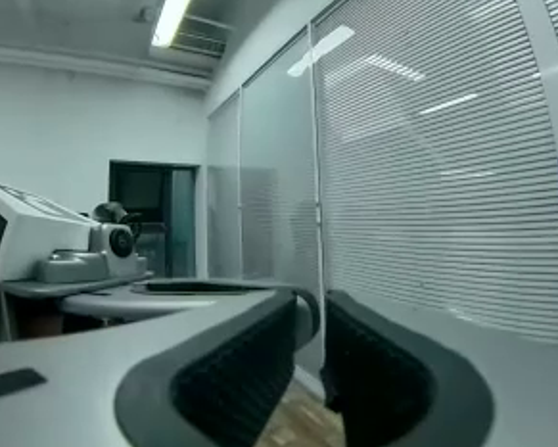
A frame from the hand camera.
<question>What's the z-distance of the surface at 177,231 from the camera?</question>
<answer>Around 425.7 centimeters.</answer>
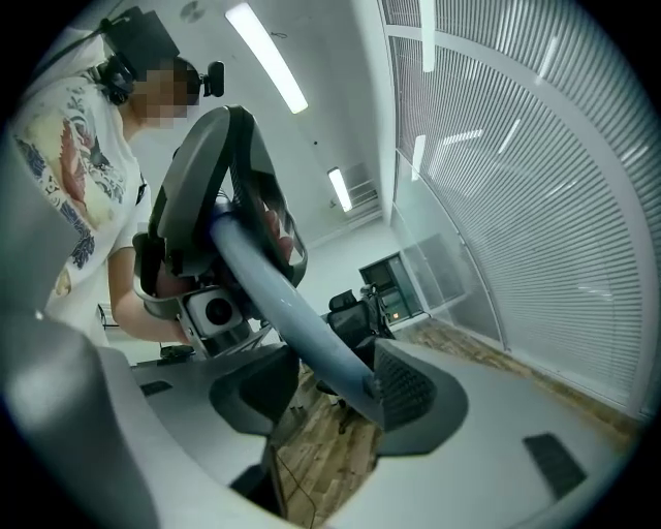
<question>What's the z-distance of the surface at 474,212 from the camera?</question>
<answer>Around 92.2 centimeters.</answer>
